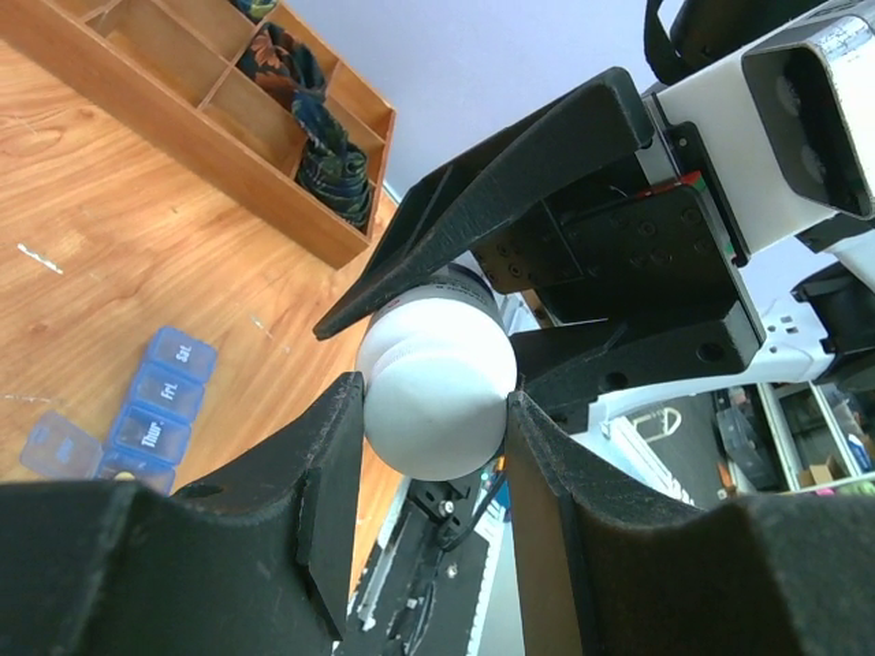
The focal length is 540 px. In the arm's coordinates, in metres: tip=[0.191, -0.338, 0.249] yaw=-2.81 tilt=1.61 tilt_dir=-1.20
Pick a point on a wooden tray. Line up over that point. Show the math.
Wooden tray: pixel (134, 75)
Going straight down, the gripper lands at: (443, 399)
Gap right in the image ≈ -0.142 m
Gap up in the image ≈ 0.302 m
Image right, in the arm's axes = (cos(yaw), sin(yaw)) = (cos(-2.81), sin(-2.81)) = (-0.946, -0.326)
Image up, in the arm's axes = (-sin(yaw), cos(yaw)) = (0.326, -0.946)
Move = gap right × image right + gap up × image up = -0.142 × (-0.946, -0.326) + 0.302 × (0.326, -0.946) = (0.233, -0.239) m
Target = tip + move = (0.191, -0.338) + (0.233, -0.239) = (0.424, -0.577) m
Length of the move = √(0.233² + (-0.239)²) = 0.334 m
Already lined up (within 0.02 m)? 0.334 ≥ 0.02, so no
